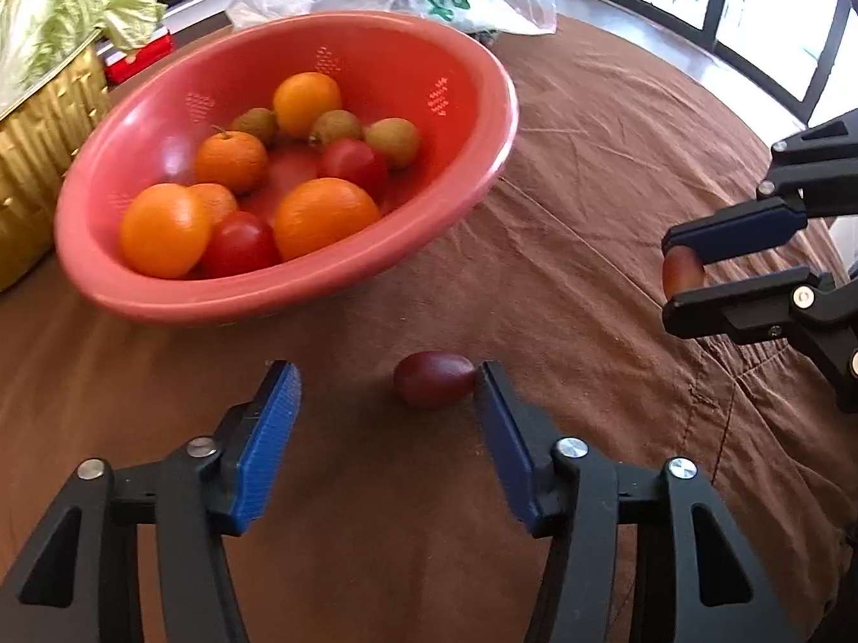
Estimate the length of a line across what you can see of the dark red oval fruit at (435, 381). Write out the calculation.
Real size: about 1.8 cm
Edge pixels: (435, 351), (435, 407)
Apparent size = 407 - 351 = 56 px
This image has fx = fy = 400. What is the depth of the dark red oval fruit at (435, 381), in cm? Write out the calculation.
Depth = focal length * real size / apparent size = 400 * 1.8 / 56 = 12.9 cm
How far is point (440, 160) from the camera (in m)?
0.164
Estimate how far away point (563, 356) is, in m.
0.130
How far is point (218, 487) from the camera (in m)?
0.067
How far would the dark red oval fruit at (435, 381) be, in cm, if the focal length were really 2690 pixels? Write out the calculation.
Depth = focal length * real size / apparent size = 2690 * 1.8 / 56 = 86.5 cm
